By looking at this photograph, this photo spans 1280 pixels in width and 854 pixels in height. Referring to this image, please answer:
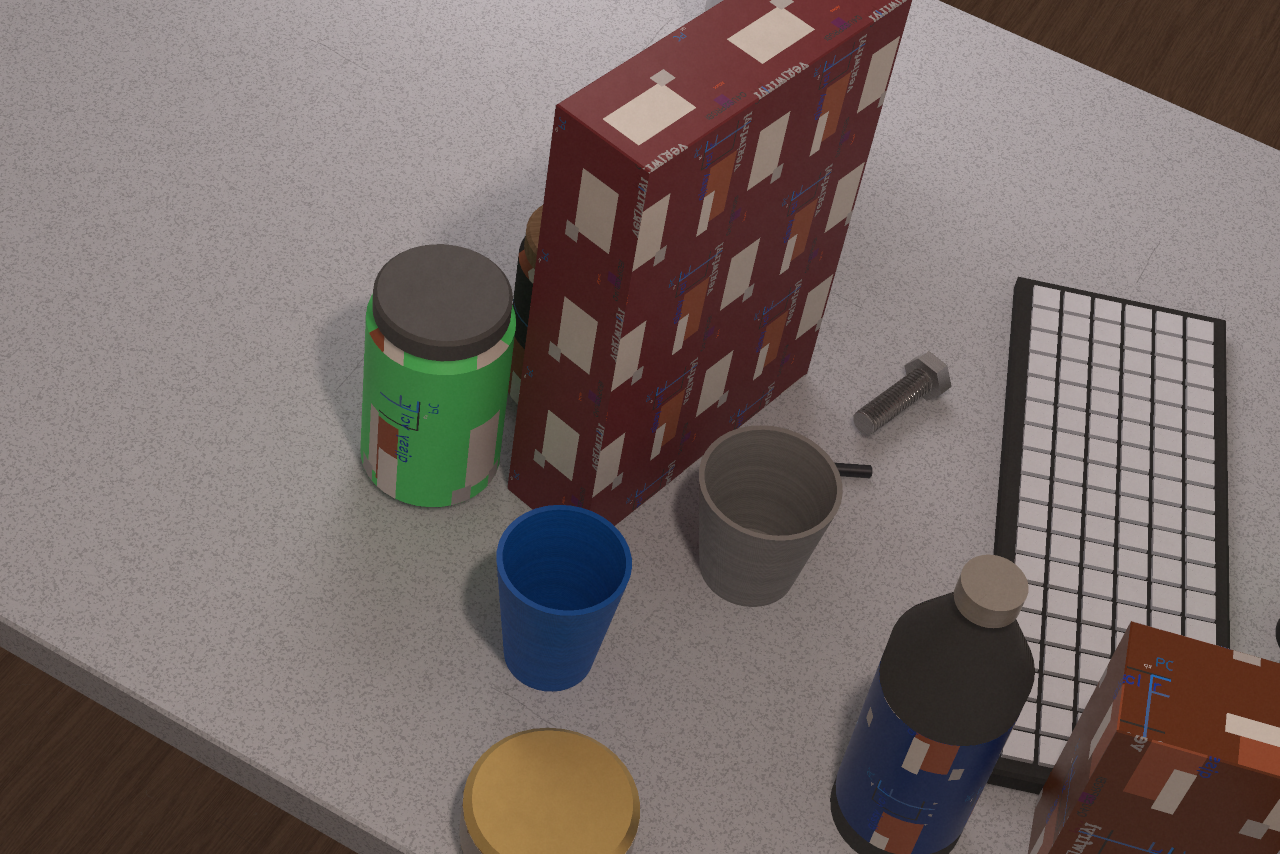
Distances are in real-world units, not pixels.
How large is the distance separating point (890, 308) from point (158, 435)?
44.2 centimetres

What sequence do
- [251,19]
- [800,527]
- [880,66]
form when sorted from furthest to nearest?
[251,19] → [800,527] → [880,66]

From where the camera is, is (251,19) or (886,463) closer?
(886,463)

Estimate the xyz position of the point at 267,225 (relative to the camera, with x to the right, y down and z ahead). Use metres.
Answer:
(-0.223, -0.120, 1.287)

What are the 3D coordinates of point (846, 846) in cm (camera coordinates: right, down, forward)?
(10.2, 20.8, 106.7)

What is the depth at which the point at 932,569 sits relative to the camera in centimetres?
118.4

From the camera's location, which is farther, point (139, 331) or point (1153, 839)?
point (139, 331)

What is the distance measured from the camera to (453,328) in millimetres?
1072

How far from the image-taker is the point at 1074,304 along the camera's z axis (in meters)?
1.306

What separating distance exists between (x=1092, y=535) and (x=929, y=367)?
0.137m

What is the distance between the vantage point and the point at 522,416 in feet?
3.709

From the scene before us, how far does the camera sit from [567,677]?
43.02 inches

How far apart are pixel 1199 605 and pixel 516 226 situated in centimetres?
46.1

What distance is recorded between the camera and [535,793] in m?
1.025

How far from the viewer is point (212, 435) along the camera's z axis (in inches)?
46.50

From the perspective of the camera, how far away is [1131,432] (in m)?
1.245

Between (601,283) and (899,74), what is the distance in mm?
503
